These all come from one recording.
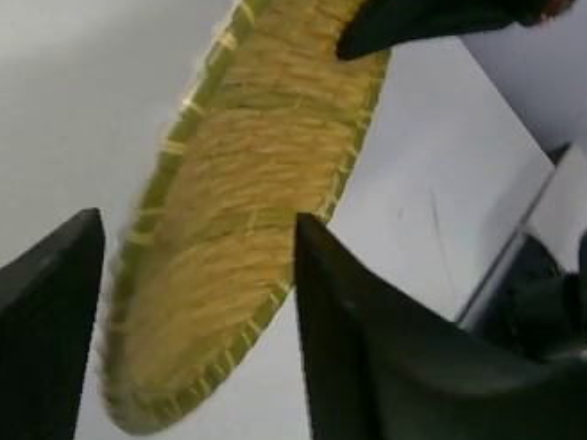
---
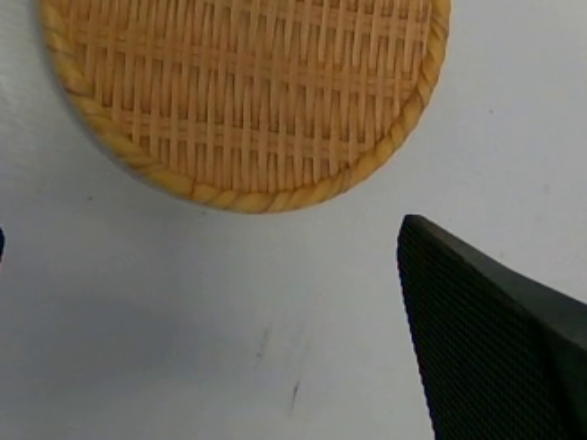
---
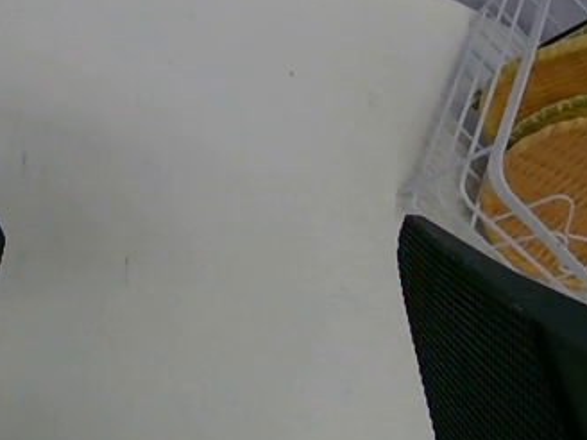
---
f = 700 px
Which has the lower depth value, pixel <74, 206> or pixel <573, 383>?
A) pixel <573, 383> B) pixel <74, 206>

A

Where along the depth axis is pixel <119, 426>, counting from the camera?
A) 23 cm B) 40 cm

B

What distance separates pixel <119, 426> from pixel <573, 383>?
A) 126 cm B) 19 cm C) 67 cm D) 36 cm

D

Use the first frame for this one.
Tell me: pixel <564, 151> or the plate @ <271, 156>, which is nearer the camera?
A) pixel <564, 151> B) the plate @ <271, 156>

B

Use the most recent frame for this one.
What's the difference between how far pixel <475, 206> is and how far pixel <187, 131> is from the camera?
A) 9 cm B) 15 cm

B

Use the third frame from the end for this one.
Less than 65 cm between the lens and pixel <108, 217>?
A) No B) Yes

B

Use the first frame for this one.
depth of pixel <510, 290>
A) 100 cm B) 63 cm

B

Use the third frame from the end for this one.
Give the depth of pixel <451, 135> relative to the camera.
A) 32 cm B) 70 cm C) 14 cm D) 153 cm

B

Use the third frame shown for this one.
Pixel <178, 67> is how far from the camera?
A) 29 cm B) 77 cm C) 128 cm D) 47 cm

D

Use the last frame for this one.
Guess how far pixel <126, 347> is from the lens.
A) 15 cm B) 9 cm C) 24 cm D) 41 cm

D

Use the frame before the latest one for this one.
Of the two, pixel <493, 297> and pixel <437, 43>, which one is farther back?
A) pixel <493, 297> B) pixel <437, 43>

B

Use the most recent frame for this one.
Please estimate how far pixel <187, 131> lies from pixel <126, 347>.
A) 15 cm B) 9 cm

A

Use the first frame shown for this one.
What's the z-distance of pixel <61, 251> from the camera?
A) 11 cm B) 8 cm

A

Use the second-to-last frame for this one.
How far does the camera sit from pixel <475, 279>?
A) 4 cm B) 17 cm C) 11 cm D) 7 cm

C

